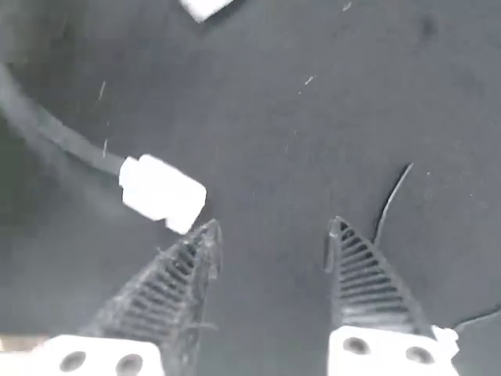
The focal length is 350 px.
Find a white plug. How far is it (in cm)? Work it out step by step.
Location: (159, 191)
Endpoints: (121, 168), (198, 215)
Size in the image = √((198 − 121)² + (215 − 168)²) = 90 px
Physical size ≈ 6.0 cm
Depth = focal length × physical size / size in the image = 350 × 6.0 / 90 = 23.3 cm
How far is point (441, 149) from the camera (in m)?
0.289
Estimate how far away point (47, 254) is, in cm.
23.7
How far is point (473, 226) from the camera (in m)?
0.303
